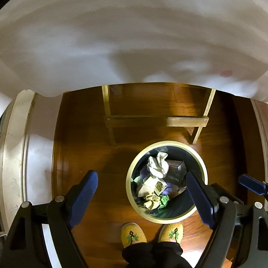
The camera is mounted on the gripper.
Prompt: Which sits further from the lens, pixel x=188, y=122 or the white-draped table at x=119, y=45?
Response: pixel x=188, y=122

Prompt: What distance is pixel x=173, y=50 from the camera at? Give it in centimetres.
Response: 7.1 centimeters

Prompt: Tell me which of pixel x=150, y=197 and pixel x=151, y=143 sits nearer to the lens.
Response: pixel x=150, y=197

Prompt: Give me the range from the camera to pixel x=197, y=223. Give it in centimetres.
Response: 49.9 centimeters

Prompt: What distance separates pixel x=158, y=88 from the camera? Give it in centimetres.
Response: 72.5 centimeters

